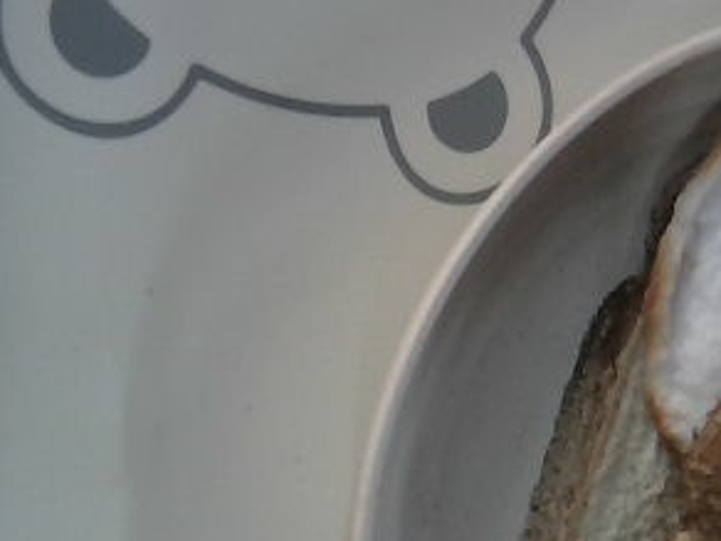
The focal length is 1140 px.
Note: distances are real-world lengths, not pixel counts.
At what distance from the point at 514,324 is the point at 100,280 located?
0.260ft

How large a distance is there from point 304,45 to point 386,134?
22 mm

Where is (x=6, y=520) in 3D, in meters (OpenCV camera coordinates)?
(-0.062, 0.043, 0.194)

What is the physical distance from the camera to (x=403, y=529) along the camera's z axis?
22.0 centimetres

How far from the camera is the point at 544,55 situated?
0.745 feet

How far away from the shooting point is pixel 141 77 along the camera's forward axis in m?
0.197

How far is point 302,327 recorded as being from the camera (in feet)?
0.698

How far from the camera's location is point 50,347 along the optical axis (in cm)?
19.5

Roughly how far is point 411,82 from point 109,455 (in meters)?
0.088

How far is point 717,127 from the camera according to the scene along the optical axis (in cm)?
22.2

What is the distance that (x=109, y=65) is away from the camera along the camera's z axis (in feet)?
0.641

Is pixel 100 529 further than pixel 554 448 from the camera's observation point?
No

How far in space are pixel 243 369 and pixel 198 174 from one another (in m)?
0.036

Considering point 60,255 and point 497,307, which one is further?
point 497,307

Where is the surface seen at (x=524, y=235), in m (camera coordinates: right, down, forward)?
(0.030, -0.006, 0.213)

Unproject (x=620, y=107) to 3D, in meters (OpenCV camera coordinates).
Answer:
(0.045, -0.028, 0.207)

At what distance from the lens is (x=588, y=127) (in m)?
0.204

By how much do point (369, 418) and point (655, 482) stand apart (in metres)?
0.054

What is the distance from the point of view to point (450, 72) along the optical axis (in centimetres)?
21.9

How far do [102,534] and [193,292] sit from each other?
0.154ft

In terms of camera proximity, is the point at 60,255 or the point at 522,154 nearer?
the point at 60,255
